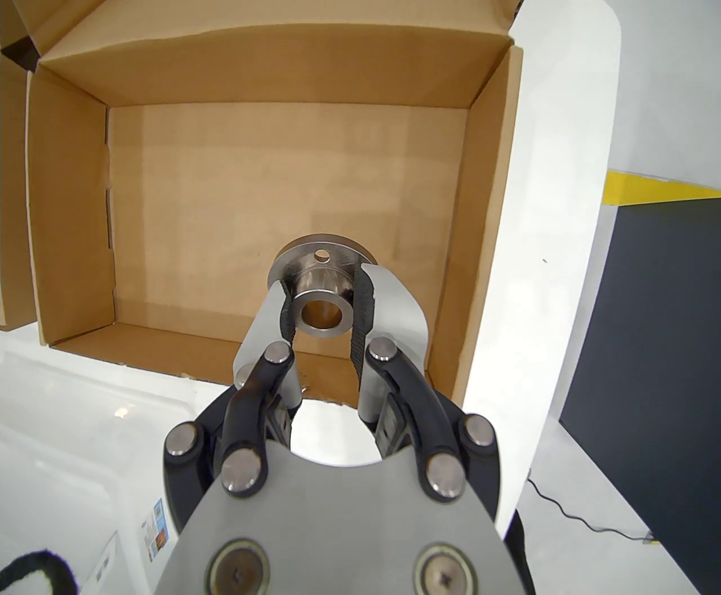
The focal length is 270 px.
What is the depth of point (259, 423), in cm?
6.7
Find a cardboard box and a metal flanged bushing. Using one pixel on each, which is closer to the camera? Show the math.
Cardboard box: at (194, 137), depth: about 22.0 cm
Metal flanged bushing: at (316, 265), depth: about 12.3 cm
Comparison: 12.3 < 22.0
Closer to the camera: metal flanged bushing
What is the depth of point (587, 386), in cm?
81.2
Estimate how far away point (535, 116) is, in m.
0.181
